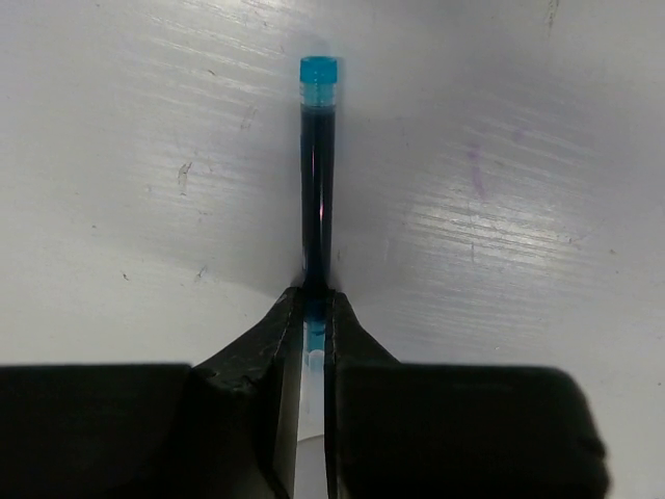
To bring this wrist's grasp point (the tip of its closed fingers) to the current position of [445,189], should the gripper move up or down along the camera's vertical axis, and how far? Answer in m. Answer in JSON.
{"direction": "up", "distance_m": 0.036}

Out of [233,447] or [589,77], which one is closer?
[233,447]

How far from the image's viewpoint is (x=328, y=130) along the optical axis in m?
0.111

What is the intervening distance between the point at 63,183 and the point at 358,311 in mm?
106

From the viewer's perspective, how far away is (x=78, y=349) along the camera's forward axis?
16.8cm

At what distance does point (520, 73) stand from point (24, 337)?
0.659ft

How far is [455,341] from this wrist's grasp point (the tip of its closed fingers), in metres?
0.059

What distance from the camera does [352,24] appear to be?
0.326 feet

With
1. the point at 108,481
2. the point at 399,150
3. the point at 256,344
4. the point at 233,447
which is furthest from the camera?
the point at 399,150

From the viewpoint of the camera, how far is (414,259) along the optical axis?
139 millimetres

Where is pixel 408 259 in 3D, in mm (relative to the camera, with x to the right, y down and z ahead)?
(26, 2, 139)

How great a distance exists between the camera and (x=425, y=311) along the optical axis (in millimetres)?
152

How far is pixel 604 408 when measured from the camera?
184 mm

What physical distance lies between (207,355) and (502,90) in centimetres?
14.3

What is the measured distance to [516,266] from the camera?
140 mm

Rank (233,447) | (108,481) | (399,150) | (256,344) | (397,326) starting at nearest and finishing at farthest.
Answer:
(108,481) → (233,447) → (256,344) → (399,150) → (397,326)

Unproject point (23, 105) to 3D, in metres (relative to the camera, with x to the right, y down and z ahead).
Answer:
(-0.086, -0.041, 0.112)

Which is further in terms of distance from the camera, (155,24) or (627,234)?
(627,234)

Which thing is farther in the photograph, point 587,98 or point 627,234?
point 627,234

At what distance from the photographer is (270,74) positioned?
0.349 ft

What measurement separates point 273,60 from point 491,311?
4.47 inches

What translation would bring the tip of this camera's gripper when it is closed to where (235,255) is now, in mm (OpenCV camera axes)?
(-27, -16, -10)

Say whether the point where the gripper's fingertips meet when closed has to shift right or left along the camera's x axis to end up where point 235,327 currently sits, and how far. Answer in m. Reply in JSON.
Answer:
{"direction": "left", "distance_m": 0.032}

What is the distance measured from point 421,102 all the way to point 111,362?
0.522 feet

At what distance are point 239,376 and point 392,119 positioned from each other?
79 mm

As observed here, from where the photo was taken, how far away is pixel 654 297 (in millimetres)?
147

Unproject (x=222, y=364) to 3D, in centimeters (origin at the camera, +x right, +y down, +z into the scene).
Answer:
(-2.1, 2.2, 7.9)
